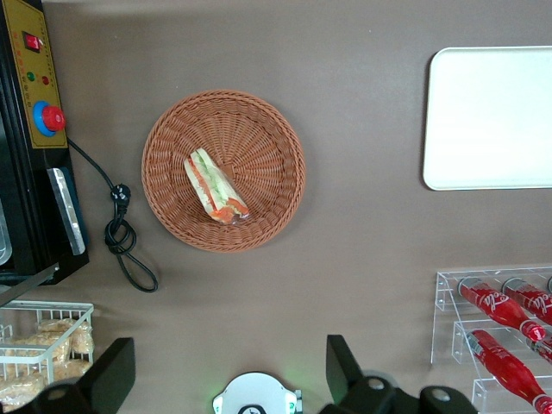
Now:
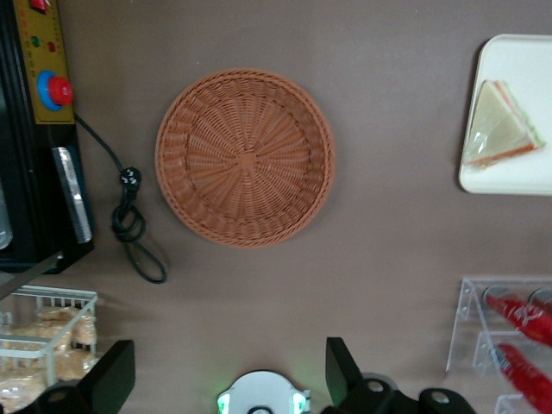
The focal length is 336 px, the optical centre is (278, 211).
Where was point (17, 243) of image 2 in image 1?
[17, 258]
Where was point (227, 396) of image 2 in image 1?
[220, 399]
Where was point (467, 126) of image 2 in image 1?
[425, 130]
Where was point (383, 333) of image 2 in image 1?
[366, 329]
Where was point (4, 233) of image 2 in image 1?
[5, 249]
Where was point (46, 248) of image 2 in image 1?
[43, 261]
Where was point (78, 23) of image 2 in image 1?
[69, 59]
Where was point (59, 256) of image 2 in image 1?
[56, 268]
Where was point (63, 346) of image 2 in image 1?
[62, 356]
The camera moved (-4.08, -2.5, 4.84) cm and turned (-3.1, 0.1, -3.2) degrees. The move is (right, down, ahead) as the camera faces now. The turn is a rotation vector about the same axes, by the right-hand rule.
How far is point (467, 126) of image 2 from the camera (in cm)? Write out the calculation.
In image 1: (425, 130)
Lens distortion: small
Corrected for the turn = (425, 130) rotated by (3.1, -0.1, 3.2) degrees = (431, 119)
Shift in x = 431 - 467 = -36 px
Pixels from centre = 431 - 278 = 153 px
Depth = (focal length · move right - pixels from centre · move ahead) / shift = (336 · (-4.08) - 153 · 4.84) / (-36) = (-1370.88 - 740.52) / (-36) = -2111.4 / (-36) = 58.7 cm
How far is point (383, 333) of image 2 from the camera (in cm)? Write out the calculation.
In image 1: (366, 329)
Lens distortion: small
Corrected for the turn = (366, 329) rotated by (3.1, -0.1, 3.2) degrees = (358, 313)
Shift in x = 358 - 383 = -25 px
Pixels from centre = 358 - 278 = 80 px
Depth = (focal length · move right - pixels from centre · move ahead) / shift = (336 · (-4.08) - 80 · 4.84) / (-25) = (-1370.88 - 387.2) / (-25) = -1758.08 / (-25) = 70.3 cm
